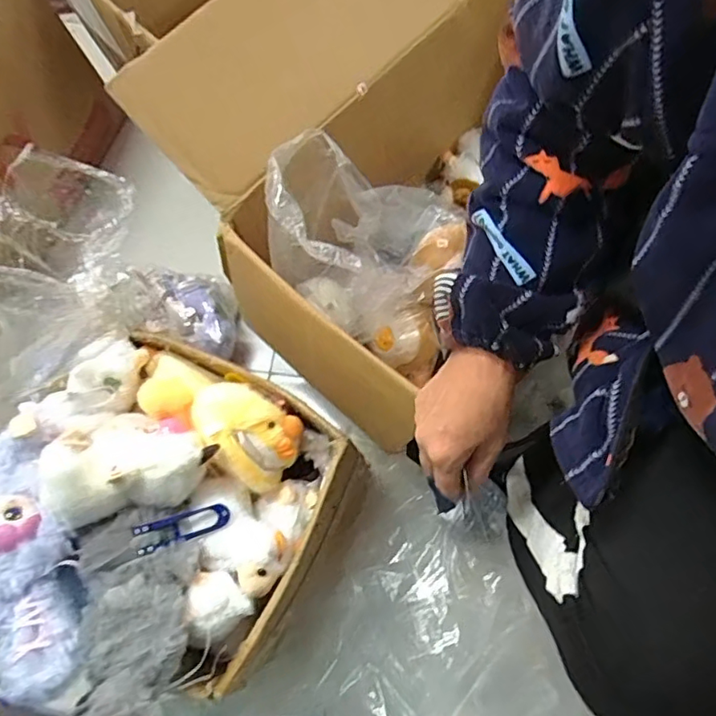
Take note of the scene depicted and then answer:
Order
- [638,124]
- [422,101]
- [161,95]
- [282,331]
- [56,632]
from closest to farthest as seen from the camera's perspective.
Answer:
[638,124] < [56,632] < [161,95] < [282,331] < [422,101]

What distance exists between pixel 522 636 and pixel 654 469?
0.813ft

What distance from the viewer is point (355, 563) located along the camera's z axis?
2.027ft

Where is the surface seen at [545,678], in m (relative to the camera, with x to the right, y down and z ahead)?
(0.165, 0.280, 0.474)

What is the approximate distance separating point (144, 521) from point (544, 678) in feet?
1.227

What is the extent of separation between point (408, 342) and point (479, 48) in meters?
0.383

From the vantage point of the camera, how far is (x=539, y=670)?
481 mm

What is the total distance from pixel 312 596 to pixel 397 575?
10.6 cm

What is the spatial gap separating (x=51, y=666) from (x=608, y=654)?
1.349 feet

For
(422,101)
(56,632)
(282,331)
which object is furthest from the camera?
(422,101)

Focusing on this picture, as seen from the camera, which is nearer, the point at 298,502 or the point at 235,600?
the point at 235,600

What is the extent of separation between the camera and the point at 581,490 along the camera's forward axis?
31.4 cm

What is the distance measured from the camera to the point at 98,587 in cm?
49.1

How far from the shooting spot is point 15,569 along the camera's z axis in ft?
1.577

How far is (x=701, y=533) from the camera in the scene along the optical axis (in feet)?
1.084

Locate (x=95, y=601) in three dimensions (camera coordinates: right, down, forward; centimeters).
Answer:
(-21.4, 20.2, 48.5)

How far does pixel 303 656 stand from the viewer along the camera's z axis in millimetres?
588

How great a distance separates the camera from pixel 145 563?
490 millimetres

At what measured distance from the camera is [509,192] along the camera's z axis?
36.7cm

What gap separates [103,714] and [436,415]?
0.312 metres

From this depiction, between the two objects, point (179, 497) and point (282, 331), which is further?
point (282, 331)

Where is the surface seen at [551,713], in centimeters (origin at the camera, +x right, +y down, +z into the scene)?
(16.3, 29.7, 45.2)

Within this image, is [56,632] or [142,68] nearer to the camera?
[56,632]
